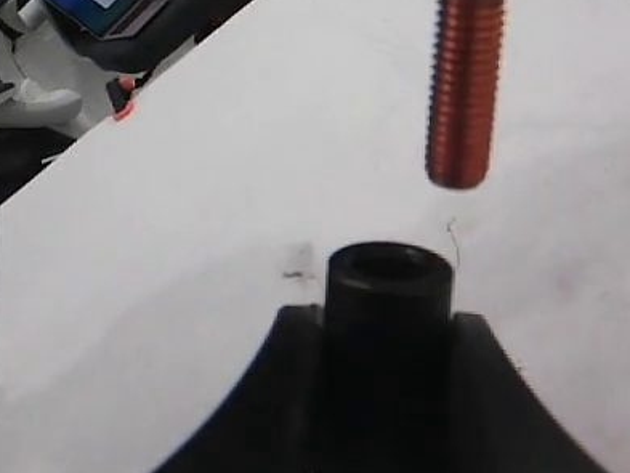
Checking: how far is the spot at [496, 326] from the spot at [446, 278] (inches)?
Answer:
7.5 inches
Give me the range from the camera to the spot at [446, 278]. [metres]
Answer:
0.108 metres
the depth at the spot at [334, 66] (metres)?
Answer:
0.495 metres
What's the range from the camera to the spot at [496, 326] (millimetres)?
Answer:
290 millimetres
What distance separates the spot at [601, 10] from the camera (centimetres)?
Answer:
36.4 centimetres
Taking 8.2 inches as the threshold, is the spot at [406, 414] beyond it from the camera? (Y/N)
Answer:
N
